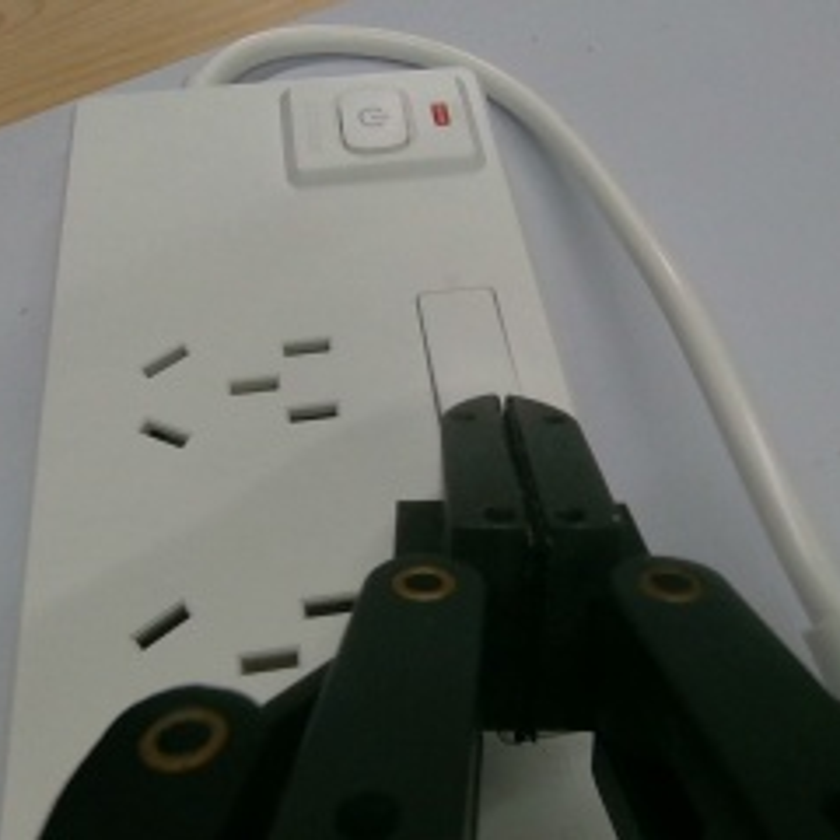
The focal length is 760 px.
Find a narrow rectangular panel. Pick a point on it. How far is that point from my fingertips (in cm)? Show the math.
Where the fingertips would meet: pixel (493, 463), depth ≈ 11.2 cm
Narrow rectangular panel: pixel (463, 330), depth ≈ 13.0 cm
Forward = object depth - fingertip depth = 13.0 - 11.2 = 1.8 cm
Right of the fingertips ≈ -0.3 cm
Down from the fingertips ≈ -2.2 cm
Total distance = √(forward² + right² + down²) = √(1.8² + (-0.3)² + (-2.2)²) = 2.9 cm
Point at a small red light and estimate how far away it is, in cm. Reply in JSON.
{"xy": [439, 117], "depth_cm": 15.3}
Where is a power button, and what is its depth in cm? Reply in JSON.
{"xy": [379, 120], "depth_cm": 15.1}
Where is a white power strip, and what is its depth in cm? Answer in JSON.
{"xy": [208, 456], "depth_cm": 11.6}
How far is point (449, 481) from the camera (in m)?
0.086
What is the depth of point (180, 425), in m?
0.119
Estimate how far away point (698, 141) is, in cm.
19.2
